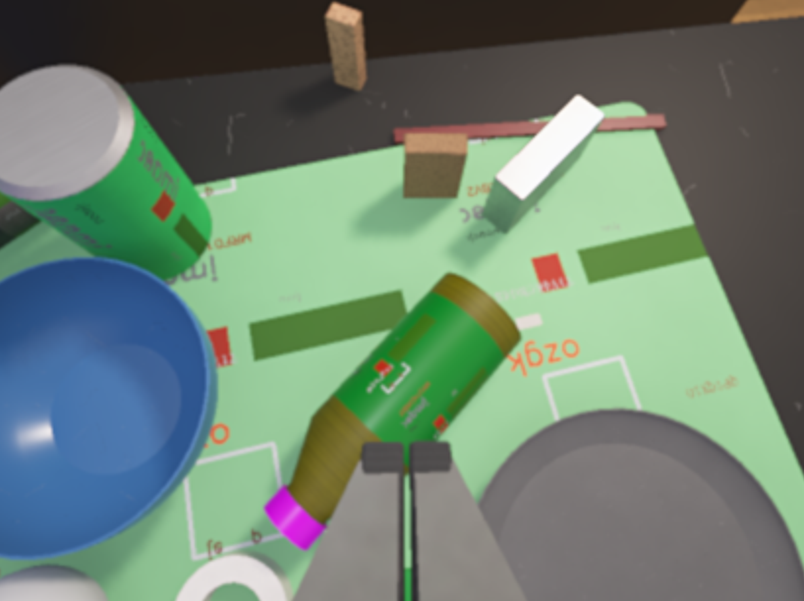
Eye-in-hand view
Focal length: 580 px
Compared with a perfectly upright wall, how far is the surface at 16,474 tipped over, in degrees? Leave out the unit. 45
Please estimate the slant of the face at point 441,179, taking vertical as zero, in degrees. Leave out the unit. 0
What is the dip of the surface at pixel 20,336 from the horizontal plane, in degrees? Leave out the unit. 57
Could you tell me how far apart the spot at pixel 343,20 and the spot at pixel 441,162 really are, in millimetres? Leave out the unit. 103
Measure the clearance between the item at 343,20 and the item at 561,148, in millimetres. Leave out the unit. 122
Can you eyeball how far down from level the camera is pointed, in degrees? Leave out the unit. 75
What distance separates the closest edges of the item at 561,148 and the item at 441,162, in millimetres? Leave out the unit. 19
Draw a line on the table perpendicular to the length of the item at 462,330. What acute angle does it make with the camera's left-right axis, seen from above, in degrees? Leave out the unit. 40
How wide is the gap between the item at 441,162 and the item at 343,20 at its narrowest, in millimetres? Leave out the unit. 75
